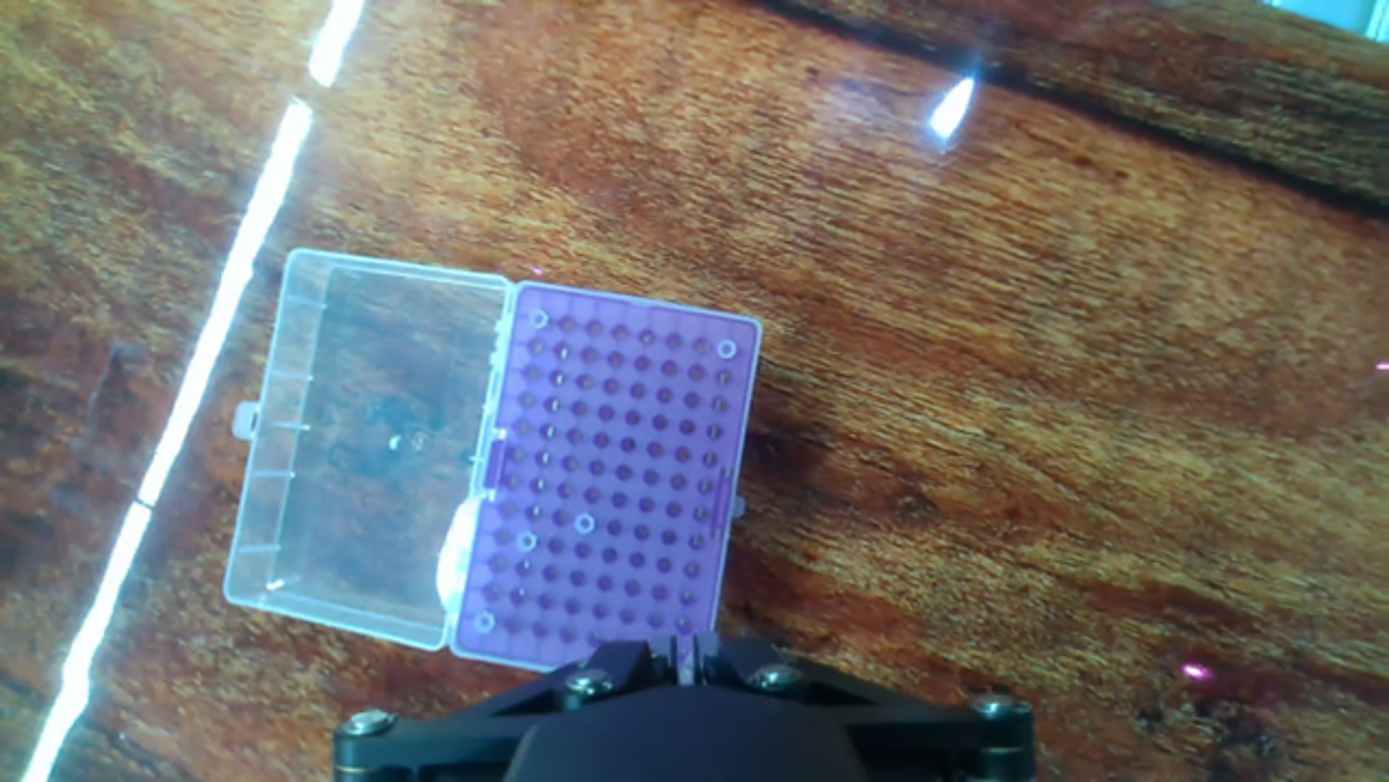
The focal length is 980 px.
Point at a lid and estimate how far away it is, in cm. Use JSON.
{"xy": [363, 420], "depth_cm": 36.5}
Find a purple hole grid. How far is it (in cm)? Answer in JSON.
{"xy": [623, 400], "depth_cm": 31.7}
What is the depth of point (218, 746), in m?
0.36
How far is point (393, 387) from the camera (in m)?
0.36
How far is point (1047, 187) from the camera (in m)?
0.36
